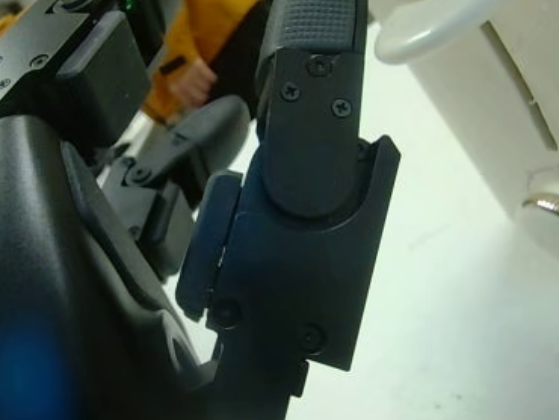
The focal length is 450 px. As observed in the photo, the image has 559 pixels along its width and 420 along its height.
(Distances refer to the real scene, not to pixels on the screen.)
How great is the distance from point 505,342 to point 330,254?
17.4cm

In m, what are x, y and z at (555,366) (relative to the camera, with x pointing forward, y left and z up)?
(0.198, -0.109, -0.063)

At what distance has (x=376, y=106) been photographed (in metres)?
0.453

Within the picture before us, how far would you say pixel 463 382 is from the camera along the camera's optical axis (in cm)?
21.5

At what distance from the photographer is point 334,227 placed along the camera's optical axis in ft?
0.256

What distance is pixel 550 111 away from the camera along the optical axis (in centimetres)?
15.6

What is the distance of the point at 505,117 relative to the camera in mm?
173

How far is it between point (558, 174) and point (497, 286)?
0.080 m

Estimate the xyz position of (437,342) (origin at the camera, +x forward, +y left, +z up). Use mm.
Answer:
(236, -77, -66)

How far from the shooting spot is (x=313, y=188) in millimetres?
77

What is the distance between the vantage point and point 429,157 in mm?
343

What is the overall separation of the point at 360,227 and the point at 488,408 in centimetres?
16.4

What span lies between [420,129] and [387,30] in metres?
0.243

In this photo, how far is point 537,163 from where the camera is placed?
7.14 inches

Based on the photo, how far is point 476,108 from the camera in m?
0.181

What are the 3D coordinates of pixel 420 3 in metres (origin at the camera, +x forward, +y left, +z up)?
(0.142, -0.040, 0.059)
